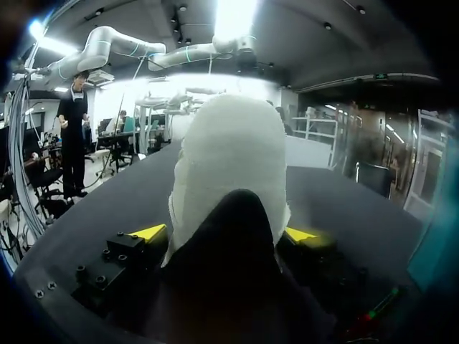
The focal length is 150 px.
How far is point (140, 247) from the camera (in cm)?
6.4
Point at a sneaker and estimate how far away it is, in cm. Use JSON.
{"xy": [229, 187], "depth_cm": 7.3}
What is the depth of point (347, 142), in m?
2.46
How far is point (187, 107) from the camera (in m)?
2.81
